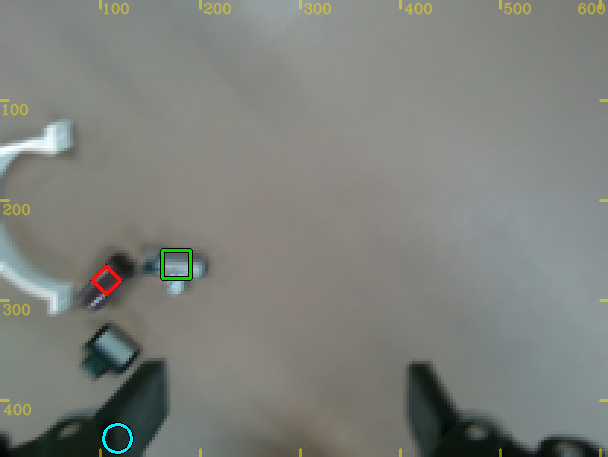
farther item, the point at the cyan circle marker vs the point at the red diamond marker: point at the red diamond marker
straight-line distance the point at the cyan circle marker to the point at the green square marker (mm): 295
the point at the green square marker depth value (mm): 402
